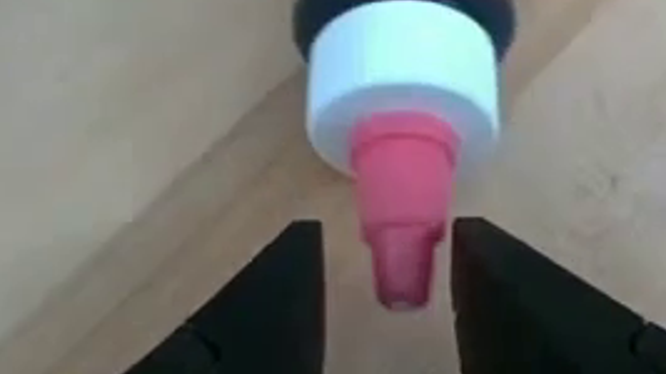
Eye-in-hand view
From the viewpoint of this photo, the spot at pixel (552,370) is 72mm away.
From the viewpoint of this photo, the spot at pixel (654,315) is 118mm away.
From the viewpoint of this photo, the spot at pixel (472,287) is 93mm away.
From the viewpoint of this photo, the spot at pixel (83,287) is 123mm away.
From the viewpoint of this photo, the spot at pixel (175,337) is 74mm away.
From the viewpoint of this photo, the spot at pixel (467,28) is 104mm away.
